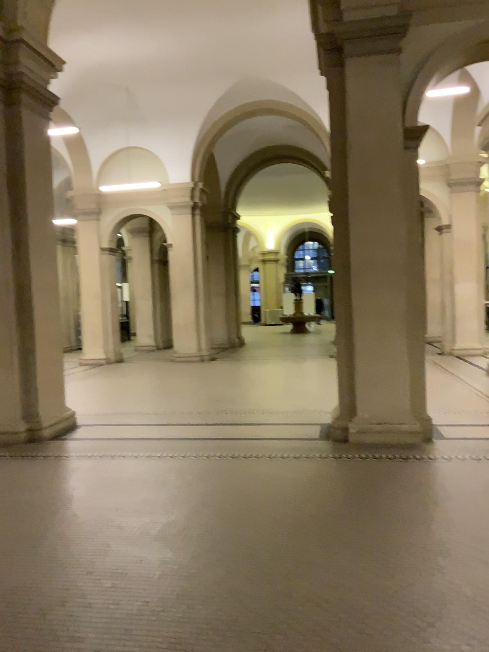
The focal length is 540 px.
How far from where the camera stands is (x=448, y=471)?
461cm

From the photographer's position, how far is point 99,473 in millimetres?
4773

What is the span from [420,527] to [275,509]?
0.99 meters

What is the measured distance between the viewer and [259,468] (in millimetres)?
4820

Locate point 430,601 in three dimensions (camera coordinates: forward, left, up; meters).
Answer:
(2.65, -0.91, -1.38)

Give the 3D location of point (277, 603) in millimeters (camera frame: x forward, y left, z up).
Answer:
(2674, -168, -1403)

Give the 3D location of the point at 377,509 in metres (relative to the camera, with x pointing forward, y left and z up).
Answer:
(3.83, -0.94, -1.34)

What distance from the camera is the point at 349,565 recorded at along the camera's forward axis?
9.93 feet

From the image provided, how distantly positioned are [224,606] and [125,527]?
121 centimetres

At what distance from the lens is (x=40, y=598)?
9.19 feet

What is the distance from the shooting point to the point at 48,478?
470 cm

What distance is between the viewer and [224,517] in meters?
3.76

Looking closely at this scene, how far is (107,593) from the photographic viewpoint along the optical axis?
2822 millimetres

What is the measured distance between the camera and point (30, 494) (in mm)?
4355
